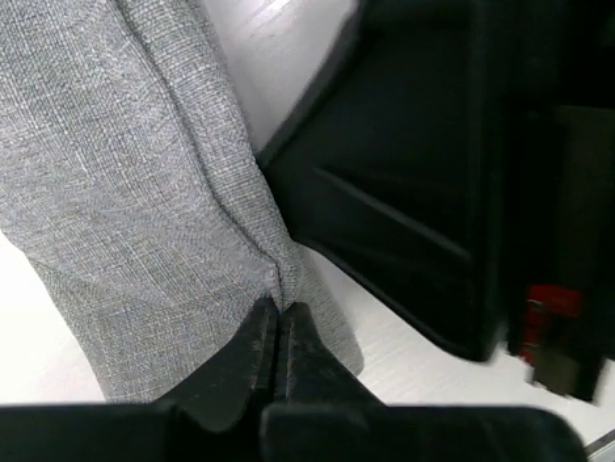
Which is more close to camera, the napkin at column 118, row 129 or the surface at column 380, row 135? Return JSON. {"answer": "surface at column 380, row 135"}
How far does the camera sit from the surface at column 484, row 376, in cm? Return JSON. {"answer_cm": 19.5}
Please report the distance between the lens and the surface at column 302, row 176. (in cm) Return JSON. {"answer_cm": 12.7}
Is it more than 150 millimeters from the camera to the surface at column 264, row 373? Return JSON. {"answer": false}
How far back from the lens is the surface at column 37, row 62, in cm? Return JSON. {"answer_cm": 12.7}
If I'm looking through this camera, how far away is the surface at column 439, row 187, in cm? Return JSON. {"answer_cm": 9.1}
